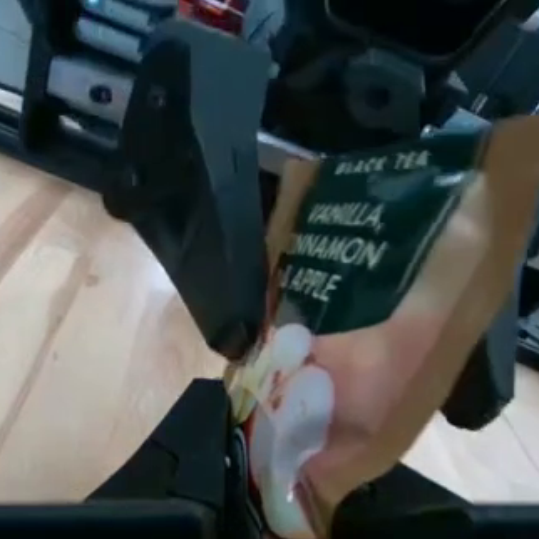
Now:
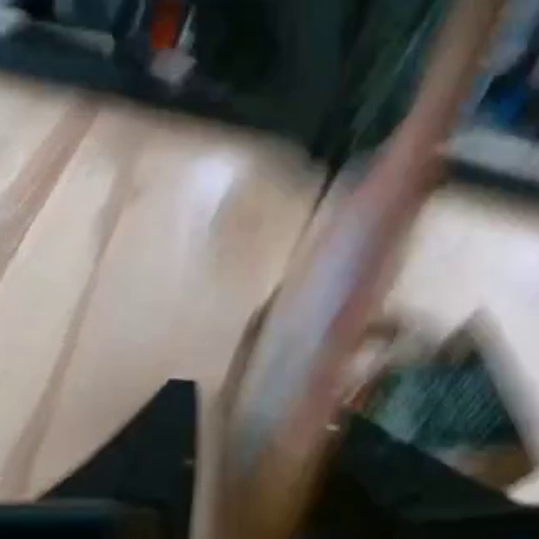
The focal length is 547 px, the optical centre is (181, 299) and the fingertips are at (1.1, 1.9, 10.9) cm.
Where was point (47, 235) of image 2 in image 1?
[2, 309]
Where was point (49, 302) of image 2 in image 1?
out of view
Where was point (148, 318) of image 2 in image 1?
[90, 406]
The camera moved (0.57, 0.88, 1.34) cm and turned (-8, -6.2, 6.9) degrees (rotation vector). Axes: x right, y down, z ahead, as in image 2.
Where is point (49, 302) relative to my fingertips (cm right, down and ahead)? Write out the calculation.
Match in image 1: out of view, so can't triangulate
Estimated depth ~ 27.3 cm
Right of the camera = (x - centre x) * depth / focal length = (49 - 181) * 27.3 / 547 = -6.6 cm
Down from the camera = (y - centre y) * depth / focal length = (302 - 299) * 27.3 / 547 = 0.1 cm
Offset = (right, down, depth) - fingertips = (-6.6, 0.1, 27.3) - (1.1, 1.9, 10.9) = (-7.7, -1.8, 16.4) cm
Between the fingers? no
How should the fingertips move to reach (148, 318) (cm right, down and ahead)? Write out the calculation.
Match in image 1: (90, 406)
Lens distortion: small
Corrected for the turn = (90, 406) rotated by (8, 6.2, -6.9) degrees = (160, 334)
Parallax in y = 334 - 318 = 16 px
Pixels from centre = 334 - 299 = 35 px
Depth = (focal length * move down - pixels from centre * move ahead) / parallax = (547 * 0.88 - 35 * 1.34) / 16 = (481.36 - 46.9) / 16 = 434.46 / 16 = 27.2 cm
Right of the camera = (x - centre x) * depth / focal length = (148 - 181) * 27.2 / 547 = -1.6 cm
Down from the camera = (y - centre y) * depth / focal length = (318 - 299) * 27.2 / 547 = 0.9 cm
Offset = (right, down, depth) - fingertips = (-1.6, 0.9, 27.2) - (1.1, 1.9, 10.9) = (-2.7, -1.0, 16.3) cm
Between the fingers? no
